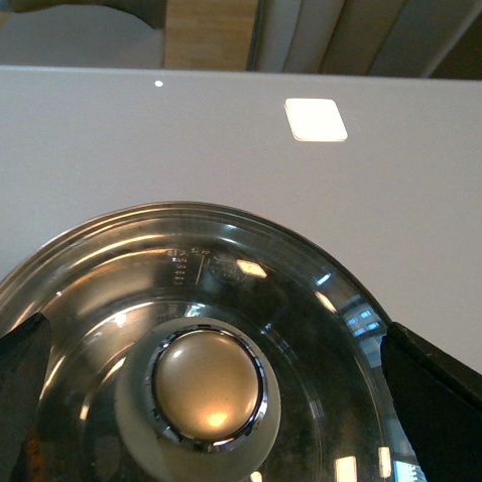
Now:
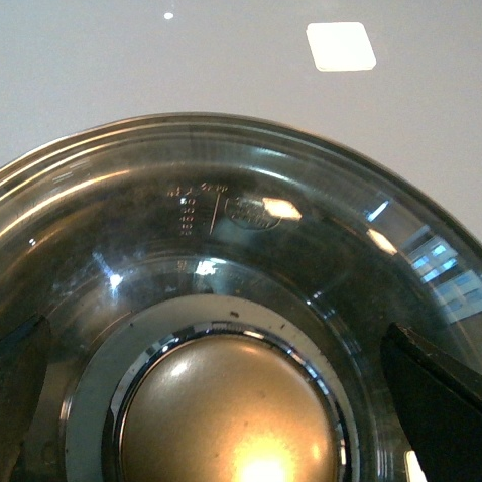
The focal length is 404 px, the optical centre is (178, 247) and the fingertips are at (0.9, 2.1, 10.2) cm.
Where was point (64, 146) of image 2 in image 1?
[97, 218]
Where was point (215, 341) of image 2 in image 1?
[203, 334]
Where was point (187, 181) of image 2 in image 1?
[182, 246]
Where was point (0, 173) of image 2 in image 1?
[57, 239]
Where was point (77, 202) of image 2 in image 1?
[108, 256]
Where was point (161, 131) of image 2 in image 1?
[166, 212]
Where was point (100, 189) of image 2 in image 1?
[123, 248]
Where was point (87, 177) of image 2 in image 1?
[114, 241]
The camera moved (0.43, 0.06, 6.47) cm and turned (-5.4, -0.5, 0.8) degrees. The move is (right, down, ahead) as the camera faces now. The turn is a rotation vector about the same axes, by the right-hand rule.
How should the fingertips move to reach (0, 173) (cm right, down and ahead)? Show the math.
Match in image 1: (57, 239)
Lens distortion: small
Without the rotation = (57, 239) rotated by (5.4, 0.5, -0.8) degrees = (60, 202)
Shift in x = 60 - 0 = 60 px
Pixels from centre = 60 - 178 = -118 px
Depth = (focal length · move right - pixels from centre · move ahead) / shift = (404 · 0.43 - (-118) · 6.47) / 60 = (173.72 - (-763.46)) / 60 = 937.18 / 60 = 15.6 cm
Right of the camera = (x - centre x) · depth / focal length = (0 - 178) · 15.6 / 404 = -6.9 cm
Down from the camera = (y - centre y) · depth / focal length = (173 - 247) · 15.6 / 404 = -2.9 cm
Offset = (right, down, depth) - fingertips = (-6.9, -2.9, 15.6) - (0.9, 2.1, 10.2) = (-7.8, -5.0, 5.4) cm
Between the fingers? no
